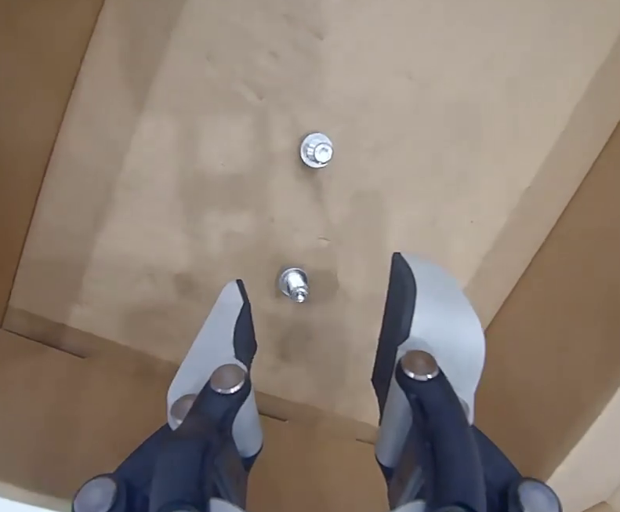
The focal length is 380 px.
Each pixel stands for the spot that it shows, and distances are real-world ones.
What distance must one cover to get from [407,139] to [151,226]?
10.8 centimetres

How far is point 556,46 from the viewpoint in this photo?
0.15 m

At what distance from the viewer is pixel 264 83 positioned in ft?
0.45

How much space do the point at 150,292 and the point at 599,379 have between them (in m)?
0.18

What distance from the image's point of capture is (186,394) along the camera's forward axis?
89 millimetres

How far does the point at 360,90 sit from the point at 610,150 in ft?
0.41

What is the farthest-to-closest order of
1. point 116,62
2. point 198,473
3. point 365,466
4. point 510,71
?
point 365,466 → point 510,71 → point 116,62 → point 198,473

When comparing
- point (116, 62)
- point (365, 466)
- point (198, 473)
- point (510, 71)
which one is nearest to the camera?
point (198, 473)

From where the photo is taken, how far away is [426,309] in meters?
0.09

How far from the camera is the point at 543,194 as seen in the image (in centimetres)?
17.1

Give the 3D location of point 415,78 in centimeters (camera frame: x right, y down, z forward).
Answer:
(4.1, -6.9, 14.5)

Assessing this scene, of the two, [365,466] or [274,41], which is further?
[365,466]

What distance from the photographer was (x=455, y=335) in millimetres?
89

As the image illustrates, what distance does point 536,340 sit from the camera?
0.537 ft

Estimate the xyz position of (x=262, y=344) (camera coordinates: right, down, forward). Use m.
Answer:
(-0.023, 0.042, 0.176)

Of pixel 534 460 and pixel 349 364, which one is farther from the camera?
pixel 349 364

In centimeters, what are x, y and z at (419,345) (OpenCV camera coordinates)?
(2.6, 2.2, 8.9)

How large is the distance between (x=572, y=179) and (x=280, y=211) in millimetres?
140

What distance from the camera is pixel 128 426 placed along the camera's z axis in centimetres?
14.4

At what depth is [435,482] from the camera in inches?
2.52

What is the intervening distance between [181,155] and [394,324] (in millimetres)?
100

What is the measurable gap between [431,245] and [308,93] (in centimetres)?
8.5

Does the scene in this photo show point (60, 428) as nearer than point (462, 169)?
Yes
